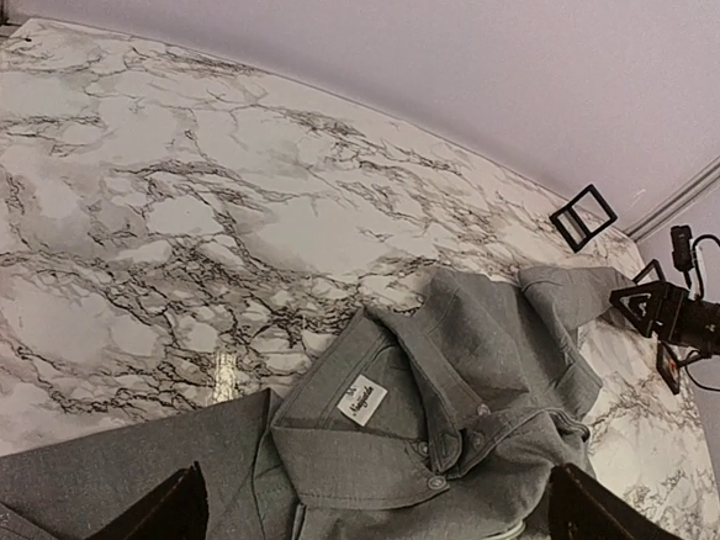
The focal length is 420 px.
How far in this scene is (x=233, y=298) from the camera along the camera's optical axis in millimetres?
281

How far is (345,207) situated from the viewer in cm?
38.3

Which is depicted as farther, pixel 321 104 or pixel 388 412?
pixel 321 104

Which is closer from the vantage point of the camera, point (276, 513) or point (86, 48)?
point (276, 513)

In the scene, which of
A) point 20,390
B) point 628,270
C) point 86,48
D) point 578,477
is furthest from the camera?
point 628,270

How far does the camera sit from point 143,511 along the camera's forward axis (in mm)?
69

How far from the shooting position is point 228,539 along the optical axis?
0.627 feet

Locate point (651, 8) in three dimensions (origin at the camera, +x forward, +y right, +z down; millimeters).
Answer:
(389, 390, -359)

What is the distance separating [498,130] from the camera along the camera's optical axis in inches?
22.75

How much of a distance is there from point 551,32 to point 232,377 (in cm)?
53.4

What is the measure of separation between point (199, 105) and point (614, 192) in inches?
28.89

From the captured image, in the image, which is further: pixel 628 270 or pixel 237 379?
pixel 628 270

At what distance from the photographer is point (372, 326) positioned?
0.31 m

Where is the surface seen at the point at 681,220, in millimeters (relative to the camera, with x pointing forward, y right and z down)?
(708, 691, -112)

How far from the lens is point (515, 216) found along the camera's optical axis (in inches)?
21.12

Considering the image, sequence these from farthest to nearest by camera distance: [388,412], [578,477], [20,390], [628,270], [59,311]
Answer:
[628,270], [388,412], [59,311], [20,390], [578,477]

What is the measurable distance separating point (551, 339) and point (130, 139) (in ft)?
1.44

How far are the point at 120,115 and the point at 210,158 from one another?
0.10 m

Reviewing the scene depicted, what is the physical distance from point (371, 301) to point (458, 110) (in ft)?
1.15

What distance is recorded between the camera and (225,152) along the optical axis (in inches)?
13.76

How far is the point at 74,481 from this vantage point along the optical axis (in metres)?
0.17

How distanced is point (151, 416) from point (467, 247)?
349 millimetres

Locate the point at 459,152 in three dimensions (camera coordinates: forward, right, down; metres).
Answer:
(0.553, 0.137, -0.164)
